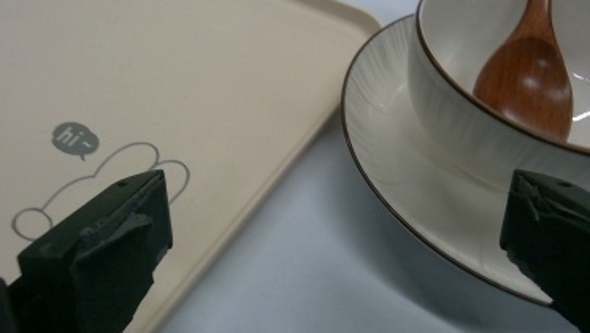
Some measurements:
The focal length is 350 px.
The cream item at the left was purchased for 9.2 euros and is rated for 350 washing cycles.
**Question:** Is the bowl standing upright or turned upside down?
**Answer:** The bowl is standing upright.

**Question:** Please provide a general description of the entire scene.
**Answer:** A cream tray printed with a line drawing lies on a pale surface at the left. At the right, a white bowl with a brown rim stands on a matching plate and holds a brown wooden spoon. Two dark gripper fingers extend into view from the lower edges.

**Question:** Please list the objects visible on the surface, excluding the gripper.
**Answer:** Tray, plate, bowl and spoon

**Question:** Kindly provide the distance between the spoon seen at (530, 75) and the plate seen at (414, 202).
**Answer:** I'd say 74 millimeters.

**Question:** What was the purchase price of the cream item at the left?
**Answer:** The purchase price was 9.2 euros.

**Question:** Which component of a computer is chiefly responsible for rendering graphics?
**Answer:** The graphics processing unit (GPU)

